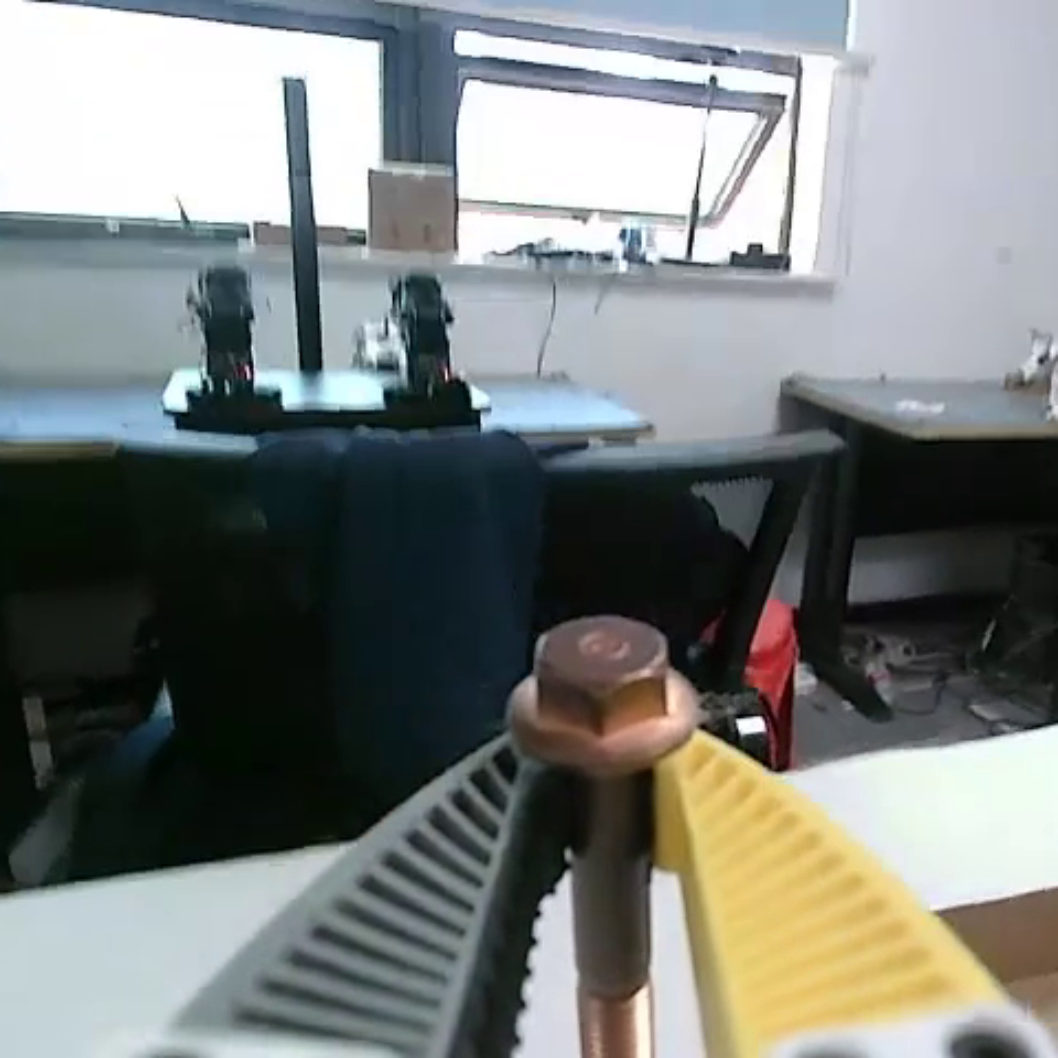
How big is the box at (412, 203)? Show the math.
True size ~ 18.3 cm
Edge pixels: (410, 251), (414, 165)
Size in the image = sqrt((414 - 410)**2 + (251 - 165)**2) = 86 px
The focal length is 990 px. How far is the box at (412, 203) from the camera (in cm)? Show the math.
Distance from the camera = focal length * true size / size in the image = 990 * 18.3 / 86 = 210.7 cm
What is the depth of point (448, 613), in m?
0.641
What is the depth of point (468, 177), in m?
2.349
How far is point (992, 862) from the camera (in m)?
0.570
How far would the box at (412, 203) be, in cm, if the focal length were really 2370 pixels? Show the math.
Distance from the camera = focal length * true size / size in the image = 2370 * 18.3 / 86 = 504.3 cm
